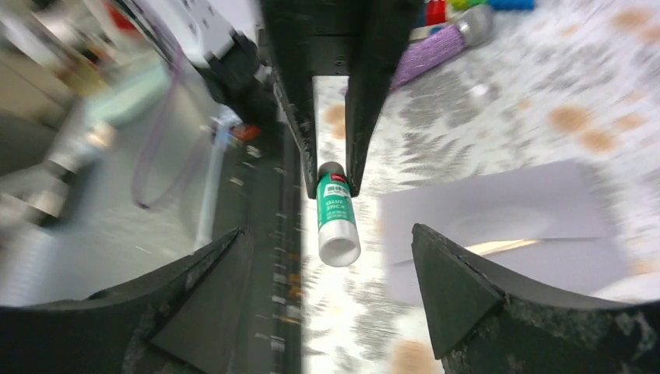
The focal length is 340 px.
[request] Checking: how far is the spot at (558, 178) from my camera right now?
[reply] 0.357 meters
[request] Work out how far the spot at (426, 27) is from the camera's viewpoint.
[reply] 0.517 meters
[request] Find how much deeper the spot at (131, 152) is than the spot at (552, 88) in this image.
[reply] 0.247 meters
[request] How far would I have to move to get from the spot at (426, 27) to the spot at (430, 108) in a straight line?
[reply] 0.148 meters
